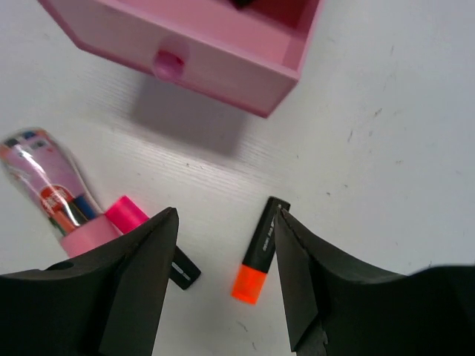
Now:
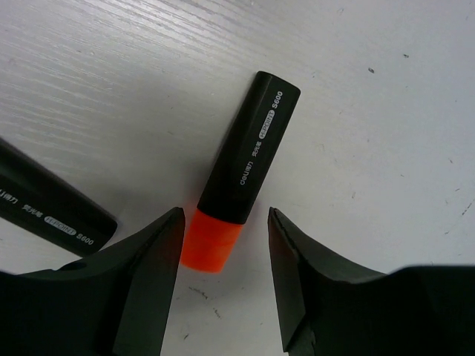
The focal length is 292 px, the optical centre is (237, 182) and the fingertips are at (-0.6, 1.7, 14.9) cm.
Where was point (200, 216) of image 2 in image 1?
[243, 268]
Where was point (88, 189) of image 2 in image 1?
[186, 251]
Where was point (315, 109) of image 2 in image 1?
[300, 213]
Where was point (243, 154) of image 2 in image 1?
[264, 234]
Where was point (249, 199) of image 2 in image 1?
[268, 258]
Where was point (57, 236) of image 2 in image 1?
[174, 273]
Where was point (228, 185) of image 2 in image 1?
[257, 250]
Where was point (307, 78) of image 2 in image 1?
[294, 199]
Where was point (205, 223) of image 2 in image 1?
[246, 272]
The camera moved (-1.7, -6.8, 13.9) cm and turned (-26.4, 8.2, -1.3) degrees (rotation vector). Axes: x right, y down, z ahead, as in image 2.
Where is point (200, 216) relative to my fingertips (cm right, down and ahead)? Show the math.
Match in image 1: (243, 268)
Lens distortion: small
With the camera's turn undone = (243, 268) rotated by (26.4, -8.2, 1.3) degrees = (200, 130)
Shift in y = 130 - 216 = -86 px
Pixels from centre = 130 - 182 = -52 px
Depth = (focal length × move down - pixels from centre × move ahead) / shift = (292 × (-6.8) - (-52) × 13.9) / (-86) = (-1985.6 - (-722.8)) / (-86) = -1262.8 / (-86) = 14.7 cm
Right of the camera = (x - centre x) × depth / focal length = (200 - 237) × 14.7 / 292 = -1.9 cm
Down from the camera = (y - centre y) × depth / focal length = (216 - 182) × 14.7 / 292 = 1.7 cm
From the fingertips = (right, down, depth) - fingertips = (-1.9, 1.7, 14.7) - (-0.6, 1.7, 14.9) = (-1.3, 0.0, -0.2) cm
Between the fingers? yes
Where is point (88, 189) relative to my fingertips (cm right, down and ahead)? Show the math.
Match in image 1: (186, 251)
Lens distortion: small
With the camera's turn undone = (186, 251) rotated by (26.4, -8.2, 1.3) degrees = (141, 112)
Shift in y = 112 - 189 = -77 px
Pixels from centre = 112 - 182 = -70 px
Depth = (focal length × move down - pixels from centre × move ahead) / shift = (292 × (-6.8) - (-70) × 13.9) / (-77) = (-1985.6 - (-973)) / (-77) = -1012.6 / (-77) = 13.2 cm
Right of the camera = (x - centre x) × depth / focal length = (88 - 237) × 13.2 / 292 = -6.7 cm
Down from the camera = (y - centre y) × depth / focal length = (189 - 182) × 13.2 / 292 = 0.3 cm
From the fingertips = (right, down, depth) - fingertips = (-6.7, 0.3, 13.2) - (-0.6, 1.7, 14.9) = (-6.1, -1.4, -1.7) cm
Between the fingers? no
